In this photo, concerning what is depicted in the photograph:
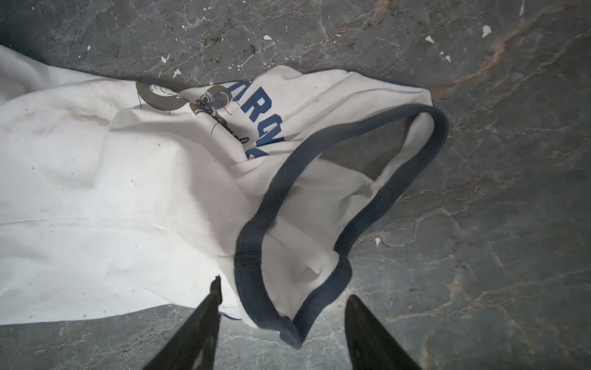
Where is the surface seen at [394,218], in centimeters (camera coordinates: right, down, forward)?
(10.5, 2.9, 19.5)

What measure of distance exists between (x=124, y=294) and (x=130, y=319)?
0.030m

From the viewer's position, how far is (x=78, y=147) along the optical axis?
0.217 meters

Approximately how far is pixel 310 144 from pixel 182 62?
186 mm

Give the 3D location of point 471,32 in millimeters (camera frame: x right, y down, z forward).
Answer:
(175, -133, 193)

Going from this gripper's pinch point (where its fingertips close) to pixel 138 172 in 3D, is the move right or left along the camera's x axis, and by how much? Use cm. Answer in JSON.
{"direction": "left", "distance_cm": 12.3}

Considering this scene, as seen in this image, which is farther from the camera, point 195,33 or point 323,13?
point 195,33

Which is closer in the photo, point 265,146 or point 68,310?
point 265,146

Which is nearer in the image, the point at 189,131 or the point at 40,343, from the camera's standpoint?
the point at 189,131

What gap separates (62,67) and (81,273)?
0.249 meters

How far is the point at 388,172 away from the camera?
19.0 centimetres

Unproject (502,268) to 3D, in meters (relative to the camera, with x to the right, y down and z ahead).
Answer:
(0.190, 0.068, 0.179)

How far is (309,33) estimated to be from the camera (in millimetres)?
218

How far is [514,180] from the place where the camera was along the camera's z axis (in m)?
0.181

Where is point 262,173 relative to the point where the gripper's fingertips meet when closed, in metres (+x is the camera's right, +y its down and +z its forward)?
(-0.018, -0.061, 0.094)

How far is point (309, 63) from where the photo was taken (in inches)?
8.52

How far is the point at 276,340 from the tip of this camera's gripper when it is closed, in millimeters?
145

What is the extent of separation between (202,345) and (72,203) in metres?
0.253

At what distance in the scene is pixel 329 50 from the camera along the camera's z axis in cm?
21.4

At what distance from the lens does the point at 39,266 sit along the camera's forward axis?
25.9 cm

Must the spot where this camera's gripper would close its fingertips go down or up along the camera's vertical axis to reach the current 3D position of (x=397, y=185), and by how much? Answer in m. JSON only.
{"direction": "up", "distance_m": 0.050}

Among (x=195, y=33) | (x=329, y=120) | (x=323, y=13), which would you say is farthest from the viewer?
(x=195, y=33)

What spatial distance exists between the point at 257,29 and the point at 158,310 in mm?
310

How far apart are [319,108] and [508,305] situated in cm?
22.7

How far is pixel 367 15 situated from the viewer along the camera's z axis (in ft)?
0.686

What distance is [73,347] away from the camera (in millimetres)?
246

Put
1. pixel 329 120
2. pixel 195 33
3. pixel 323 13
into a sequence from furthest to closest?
1. pixel 195 33
2. pixel 323 13
3. pixel 329 120
